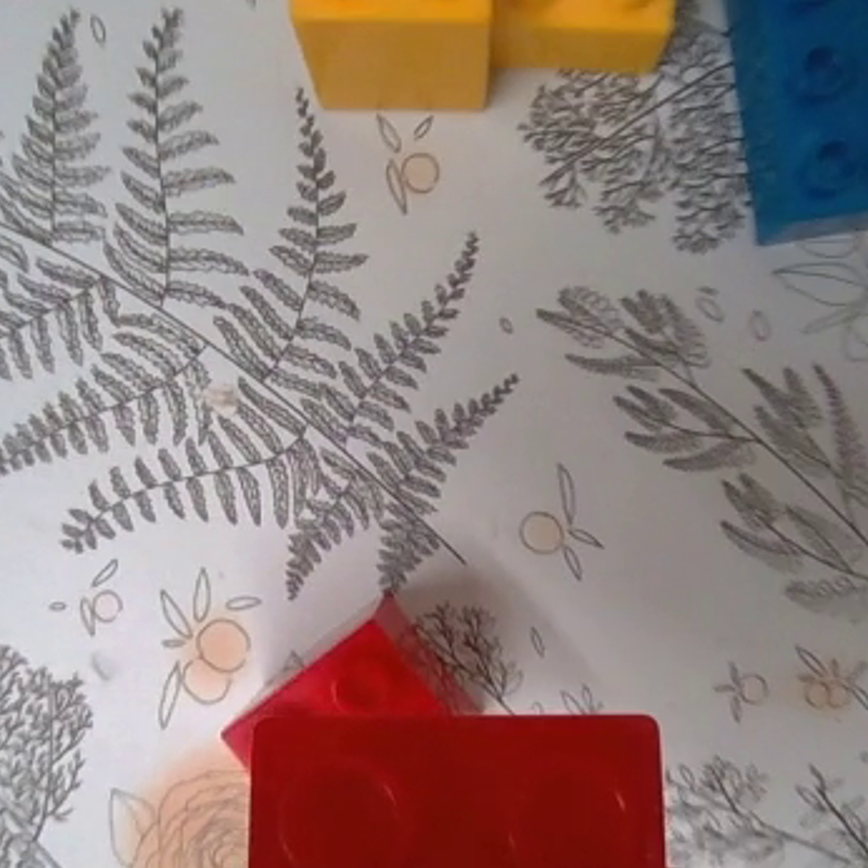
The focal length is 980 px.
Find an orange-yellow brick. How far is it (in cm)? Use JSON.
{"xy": [392, 21], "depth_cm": 15.1}
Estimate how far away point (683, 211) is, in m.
0.189
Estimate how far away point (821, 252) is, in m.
0.189
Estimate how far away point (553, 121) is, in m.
0.188
